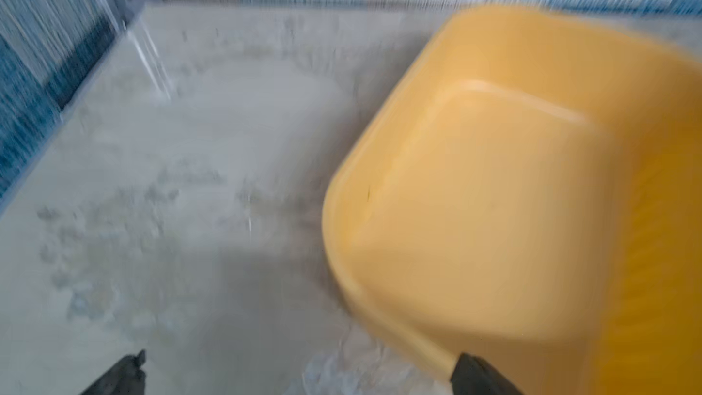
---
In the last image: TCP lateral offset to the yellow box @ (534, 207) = Right: 0.151 m
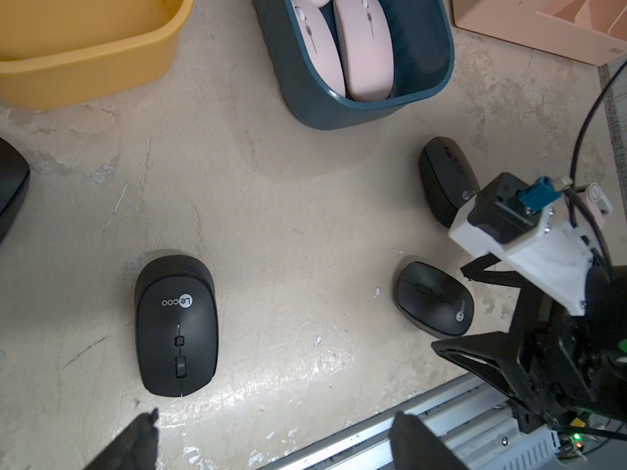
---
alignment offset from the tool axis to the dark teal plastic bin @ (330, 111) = Right: 0.039 m; up: 0.079 m
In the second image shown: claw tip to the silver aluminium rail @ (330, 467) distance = 0.224 m
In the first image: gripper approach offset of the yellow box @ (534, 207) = 0.125 m
